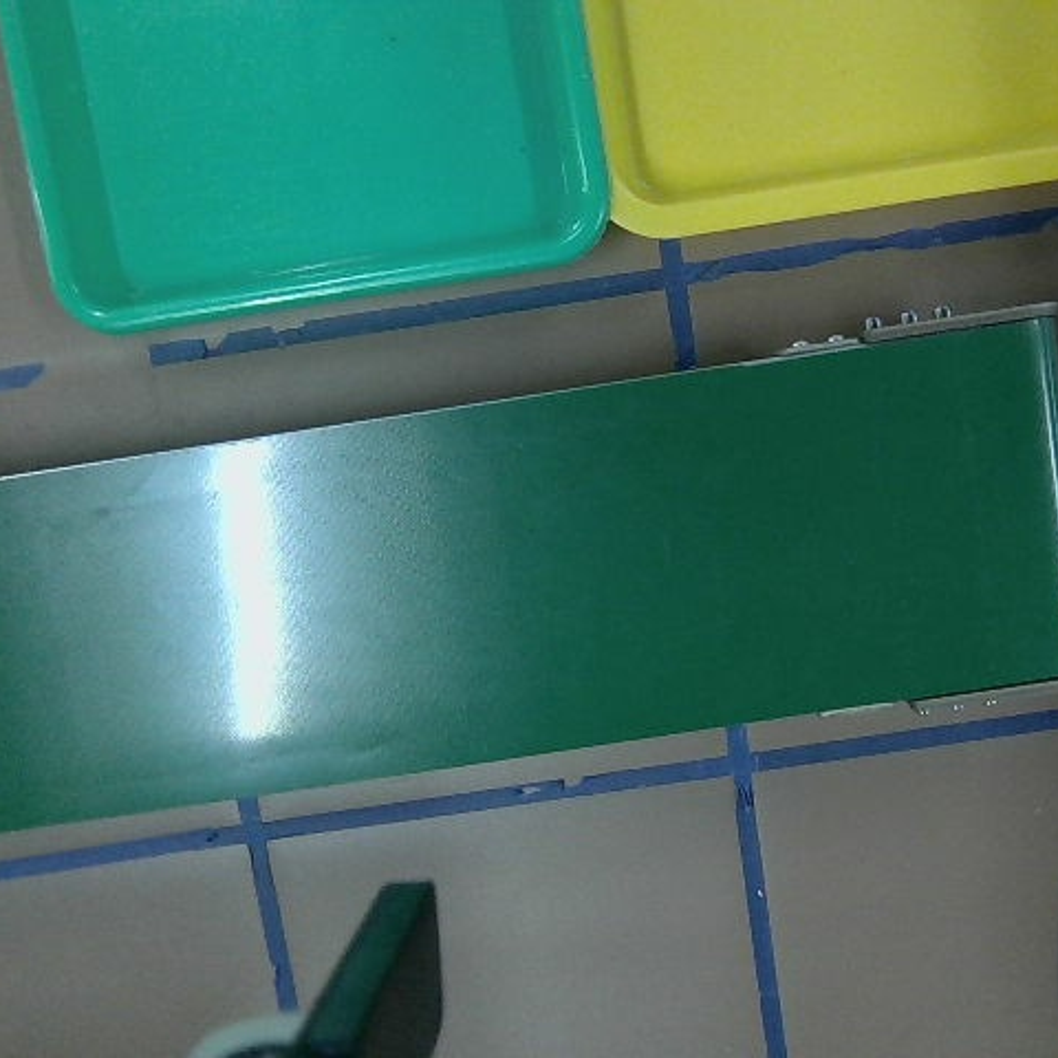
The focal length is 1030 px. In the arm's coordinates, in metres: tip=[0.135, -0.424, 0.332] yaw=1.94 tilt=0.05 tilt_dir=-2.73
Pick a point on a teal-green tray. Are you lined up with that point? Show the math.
Teal-green tray: at (234, 155)
Where the gripper would land: (700, 630)
Gap right in the picture ≈ -0.206 m
Gap up in the picture ≈ 0.216 m
Picture right, in the arm's axes = (cos(yaw), sin(yaw)) = (cos(1.94), sin(1.94)) = (-0.361, 0.933)
Picture up, in the arm's axes = (-sin(yaw), cos(yaw)) = (-0.933, -0.361)
Move = gap right * picture right + gap up * picture up = -0.206 * (-0.361, 0.933) + 0.216 * (-0.933, -0.361) = (-0.127, -0.270) m
New position = tip + move = (0.135, -0.424) + (-0.127, -0.270) = (0.008, -0.694) m
Distance to move = sqrt((-0.127)^2 + (-0.270)^2) = 0.298 m
Lined up (within 0.02 m)? 0.298 >= 0.02, so no
